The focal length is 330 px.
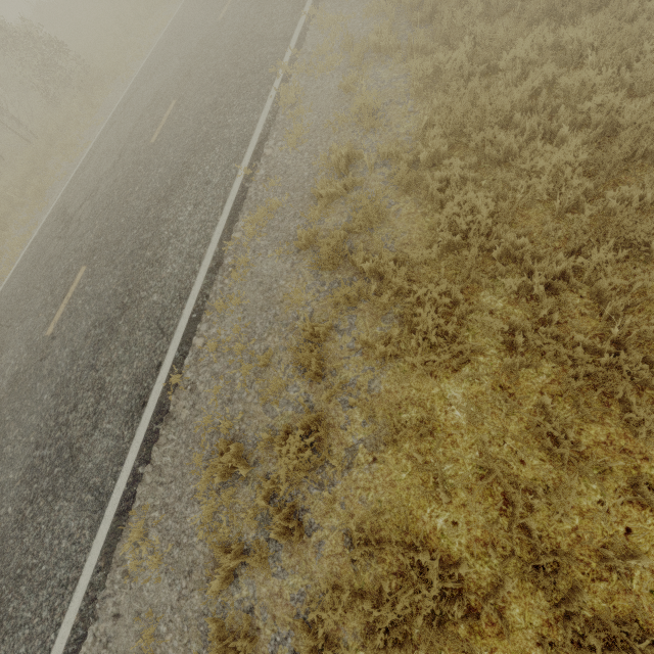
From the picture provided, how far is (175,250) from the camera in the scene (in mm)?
6852

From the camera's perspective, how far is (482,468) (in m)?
3.75

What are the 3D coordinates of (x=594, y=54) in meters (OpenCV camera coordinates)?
(4.13, -4.21, 5.05)

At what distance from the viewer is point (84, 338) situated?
664 centimetres

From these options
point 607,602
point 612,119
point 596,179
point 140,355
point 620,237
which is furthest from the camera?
point 140,355

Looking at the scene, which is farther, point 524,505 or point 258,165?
point 258,165

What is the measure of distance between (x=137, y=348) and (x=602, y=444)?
697cm

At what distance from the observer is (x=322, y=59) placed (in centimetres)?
828

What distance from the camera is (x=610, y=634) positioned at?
2.92m

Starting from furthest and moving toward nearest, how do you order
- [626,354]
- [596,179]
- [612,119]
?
1. [612,119]
2. [596,179]
3. [626,354]

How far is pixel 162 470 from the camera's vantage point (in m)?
5.01

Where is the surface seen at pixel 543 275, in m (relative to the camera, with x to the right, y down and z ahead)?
(2.71, -0.65, 4.10)

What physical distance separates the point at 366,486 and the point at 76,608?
4.35 metres

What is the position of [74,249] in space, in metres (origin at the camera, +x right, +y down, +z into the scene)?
(-6.41, -1.96, 8.29)

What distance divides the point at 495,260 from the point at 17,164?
16.7 m

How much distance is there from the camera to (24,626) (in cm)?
456

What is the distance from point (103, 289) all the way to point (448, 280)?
23.0 feet

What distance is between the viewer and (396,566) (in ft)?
12.0

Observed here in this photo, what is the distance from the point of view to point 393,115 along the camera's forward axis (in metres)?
6.48

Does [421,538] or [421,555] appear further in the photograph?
[421,538]

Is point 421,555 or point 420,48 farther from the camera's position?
point 420,48

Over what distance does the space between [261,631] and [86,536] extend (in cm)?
304

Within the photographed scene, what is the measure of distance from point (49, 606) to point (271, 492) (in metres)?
3.61
